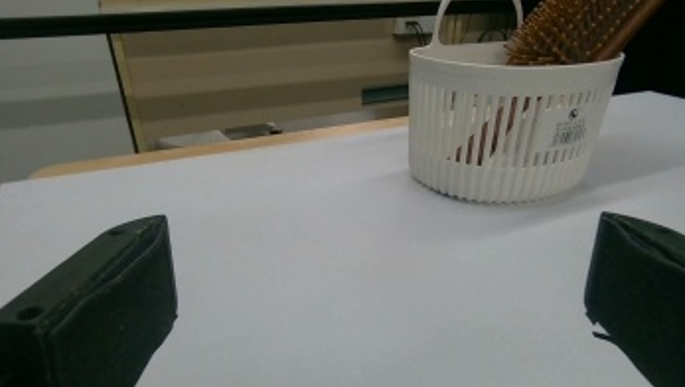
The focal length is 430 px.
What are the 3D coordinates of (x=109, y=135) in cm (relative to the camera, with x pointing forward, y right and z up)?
(129.0, -71.0, 17.7)

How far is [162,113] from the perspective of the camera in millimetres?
1357

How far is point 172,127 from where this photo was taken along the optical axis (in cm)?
139.1

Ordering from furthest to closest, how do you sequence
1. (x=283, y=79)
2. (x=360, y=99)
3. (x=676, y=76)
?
(x=360, y=99) → (x=283, y=79) → (x=676, y=76)

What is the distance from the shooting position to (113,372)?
6.6 centimetres

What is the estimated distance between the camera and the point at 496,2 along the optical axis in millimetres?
1364

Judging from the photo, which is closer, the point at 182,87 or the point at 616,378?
the point at 616,378

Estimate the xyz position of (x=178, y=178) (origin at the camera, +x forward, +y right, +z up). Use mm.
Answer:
(374, -144, 13)

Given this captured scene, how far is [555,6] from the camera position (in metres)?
0.348

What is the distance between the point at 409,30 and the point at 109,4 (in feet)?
3.149

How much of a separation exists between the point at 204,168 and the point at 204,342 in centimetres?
22.4

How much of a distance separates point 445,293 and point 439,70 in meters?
0.153

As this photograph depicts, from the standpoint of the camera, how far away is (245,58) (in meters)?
1.386

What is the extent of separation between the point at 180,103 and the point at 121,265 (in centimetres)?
141.6

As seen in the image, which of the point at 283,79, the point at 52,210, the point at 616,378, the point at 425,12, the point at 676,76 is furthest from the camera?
the point at 283,79

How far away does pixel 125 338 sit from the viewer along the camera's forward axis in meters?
0.070

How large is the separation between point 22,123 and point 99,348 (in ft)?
4.670

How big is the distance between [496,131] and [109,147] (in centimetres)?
130.4

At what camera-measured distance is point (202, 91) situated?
1.377 metres

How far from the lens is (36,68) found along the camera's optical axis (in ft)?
3.753

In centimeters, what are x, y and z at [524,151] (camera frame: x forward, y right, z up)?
(29.8, 12.5, 2.9)

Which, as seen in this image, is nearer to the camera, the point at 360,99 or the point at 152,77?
the point at 152,77

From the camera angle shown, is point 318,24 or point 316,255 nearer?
point 316,255
